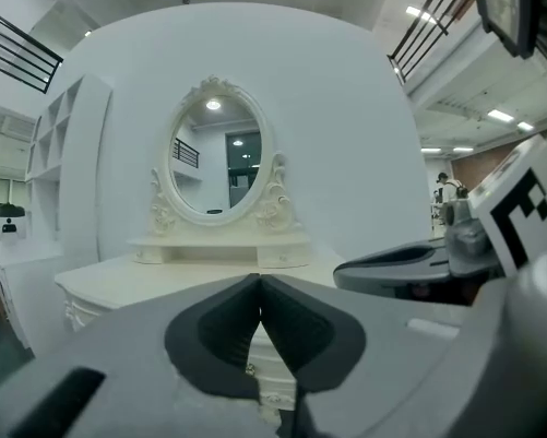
Question: Which has the lower depth value, pixel (x=257, y=241) or pixel (x=142, y=181)?
Answer: That's pixel (x=257, y=241).

Question: Which has the lower depth value, pixel (x=256, y=345) or pixel (x=324, y=140)?
Answer: That's pixel (x=256, y=345).

Question: Find the depth of pixel (x=222, y=51). (in cm)
Answer: Maybe 63.6 cm.

Question: Any idea how far pixel (x=142, y=181) is from pixel (x=256, y=345)? (in cm)
Answer: I get 87.8 cm.

Question: How far from pixel (x=324, y=140) is pixel (x=377, y=137)? (in cm)
Answer: Straight line: 26.6 cm.

Question: Range to pixel (x=377, y=137)? (in cm)
Answer: Depth: 65.5 cm.

